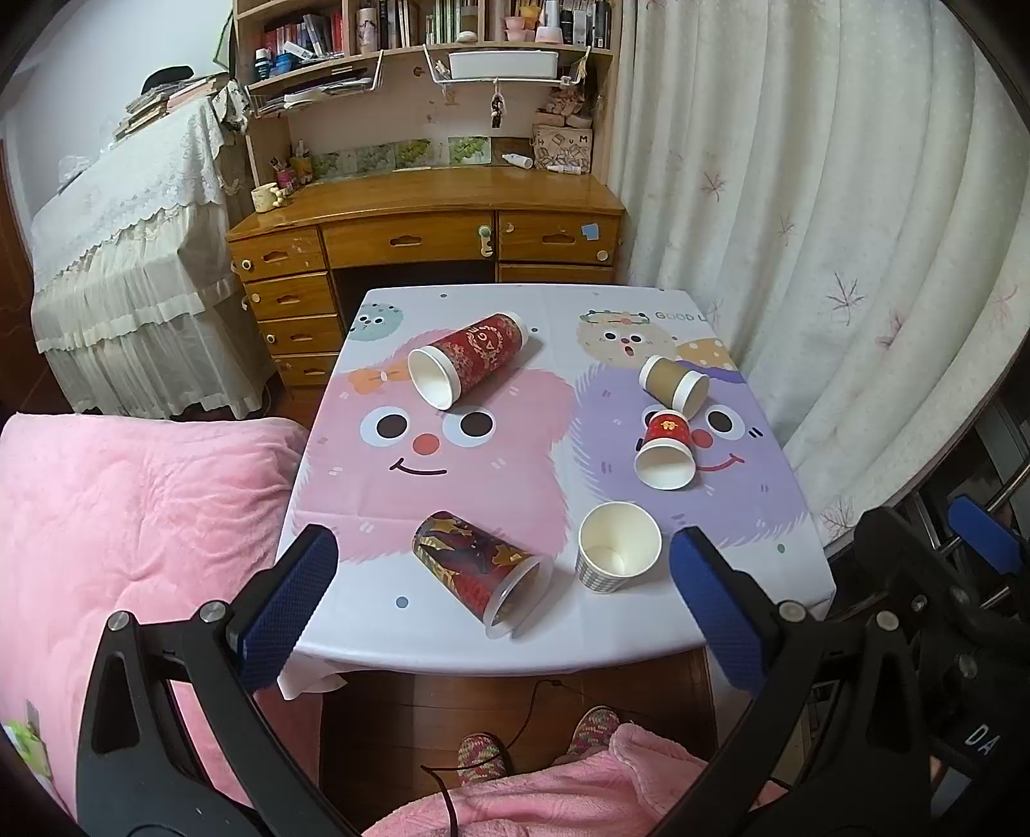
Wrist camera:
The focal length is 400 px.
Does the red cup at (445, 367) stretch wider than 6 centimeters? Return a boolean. true
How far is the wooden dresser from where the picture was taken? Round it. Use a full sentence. The distance between the camera and the wooden dresser comes out to 103 centimeters.
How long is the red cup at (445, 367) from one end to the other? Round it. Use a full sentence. Along its longest axis, the red cup at (445, 367) measures 19 centimeters.
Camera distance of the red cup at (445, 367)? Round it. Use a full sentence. Judging by eye, the red cup at (445, 367) is 50 centimeters from the camera.
